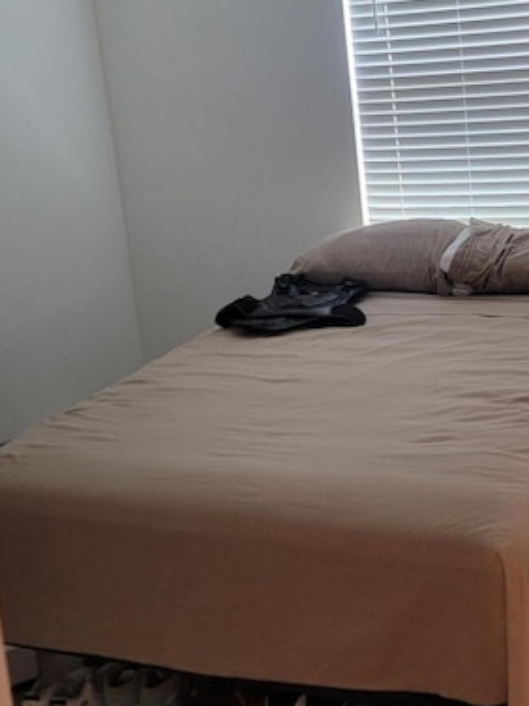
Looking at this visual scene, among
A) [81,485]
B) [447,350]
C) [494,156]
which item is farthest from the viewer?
[494,156]

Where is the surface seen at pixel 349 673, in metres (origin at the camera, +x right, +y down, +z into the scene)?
(0.17, 0.60, 2.11)

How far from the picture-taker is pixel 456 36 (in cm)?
373

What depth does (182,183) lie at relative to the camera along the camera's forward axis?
4374 mm

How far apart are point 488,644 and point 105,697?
110 centimetres

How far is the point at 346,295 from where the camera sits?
3.64 meters

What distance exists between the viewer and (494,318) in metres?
3.27

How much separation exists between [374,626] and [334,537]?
177 millimetres

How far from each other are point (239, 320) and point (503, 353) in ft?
3.10

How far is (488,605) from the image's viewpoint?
6.35ft

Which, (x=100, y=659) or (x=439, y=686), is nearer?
(x=439, y=686)

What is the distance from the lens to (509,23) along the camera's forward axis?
361 cm

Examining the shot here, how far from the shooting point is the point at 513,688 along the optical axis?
1.92 metres

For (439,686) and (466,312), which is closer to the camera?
(439,686)

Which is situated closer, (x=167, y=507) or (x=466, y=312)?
(x=167, y=507)

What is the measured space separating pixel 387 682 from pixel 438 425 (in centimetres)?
62

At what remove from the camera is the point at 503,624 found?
193 cm

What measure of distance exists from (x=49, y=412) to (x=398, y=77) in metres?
1.80

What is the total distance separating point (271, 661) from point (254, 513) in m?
0.29

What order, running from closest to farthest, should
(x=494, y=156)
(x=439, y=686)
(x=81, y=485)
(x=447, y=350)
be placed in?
(x=439, y=686) < (x=81, y=485) < (x=447, y=350) < (x=494, y=156)

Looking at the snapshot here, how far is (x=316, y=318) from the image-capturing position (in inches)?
135

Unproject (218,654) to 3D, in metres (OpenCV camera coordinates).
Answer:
(-0.09, 0.60, 2.25)

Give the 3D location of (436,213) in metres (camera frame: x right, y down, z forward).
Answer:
(0.64, -0.52, 3.97)
